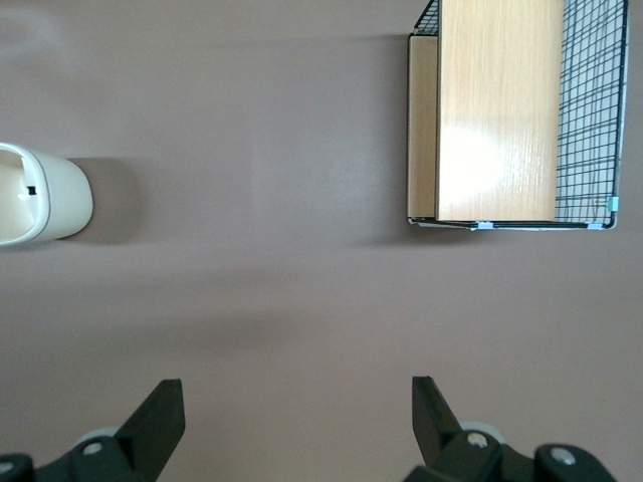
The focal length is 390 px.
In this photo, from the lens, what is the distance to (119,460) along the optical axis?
0.090 meters

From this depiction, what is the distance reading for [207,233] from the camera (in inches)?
25.05

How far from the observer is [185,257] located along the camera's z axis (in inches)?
25.11

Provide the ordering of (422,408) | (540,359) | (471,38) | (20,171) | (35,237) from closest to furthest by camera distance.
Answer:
1. (422,408)
2. (471,38)
3. (35,237)
4. (20,171)
5. (540,359)

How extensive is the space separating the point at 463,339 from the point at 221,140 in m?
0.532

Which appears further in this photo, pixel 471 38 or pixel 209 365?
pixel 209 365

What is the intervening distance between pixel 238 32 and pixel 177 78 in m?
0.122

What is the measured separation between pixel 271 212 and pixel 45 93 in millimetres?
400

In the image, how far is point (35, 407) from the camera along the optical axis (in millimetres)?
645

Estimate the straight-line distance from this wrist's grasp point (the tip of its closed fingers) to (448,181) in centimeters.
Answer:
39.6

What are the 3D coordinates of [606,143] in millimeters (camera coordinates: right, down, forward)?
(307, -108, 420)

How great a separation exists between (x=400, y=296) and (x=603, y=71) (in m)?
0.411

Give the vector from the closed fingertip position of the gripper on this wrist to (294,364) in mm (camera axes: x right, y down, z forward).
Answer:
(-44, 156, 507)

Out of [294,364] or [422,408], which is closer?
[422,408]

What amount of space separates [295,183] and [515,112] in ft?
1.094

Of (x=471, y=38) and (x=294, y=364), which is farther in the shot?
(x=294, y=364)

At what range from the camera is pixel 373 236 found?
2.135 feet

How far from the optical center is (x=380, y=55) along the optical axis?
2.055 ft

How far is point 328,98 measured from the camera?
0.628 metres

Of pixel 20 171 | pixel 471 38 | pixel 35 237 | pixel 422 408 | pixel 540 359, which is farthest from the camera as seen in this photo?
pixel 540 359

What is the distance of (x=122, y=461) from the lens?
0.090 meters

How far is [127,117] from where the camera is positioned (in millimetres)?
614

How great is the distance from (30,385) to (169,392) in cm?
70.2

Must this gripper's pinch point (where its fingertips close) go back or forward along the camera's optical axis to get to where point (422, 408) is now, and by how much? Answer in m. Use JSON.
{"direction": "back", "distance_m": 0.034}

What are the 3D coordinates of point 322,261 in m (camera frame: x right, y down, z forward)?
(-0.007, 0.033, 0.650)

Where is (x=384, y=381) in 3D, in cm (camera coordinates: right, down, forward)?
(10.2, 24.3, 67.3)

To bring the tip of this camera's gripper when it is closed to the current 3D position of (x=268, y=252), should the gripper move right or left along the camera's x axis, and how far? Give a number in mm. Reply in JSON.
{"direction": "left", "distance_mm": 85}
